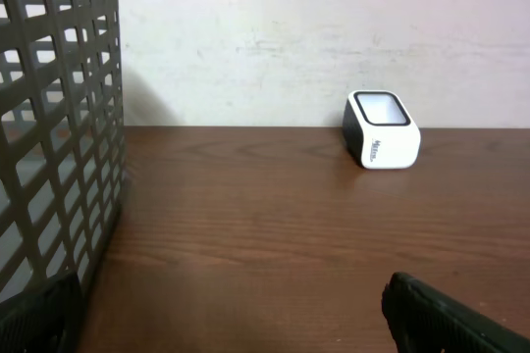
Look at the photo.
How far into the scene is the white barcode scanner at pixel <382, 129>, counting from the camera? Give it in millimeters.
456 millimeters

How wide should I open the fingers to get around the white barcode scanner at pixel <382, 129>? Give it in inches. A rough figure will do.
5 inches

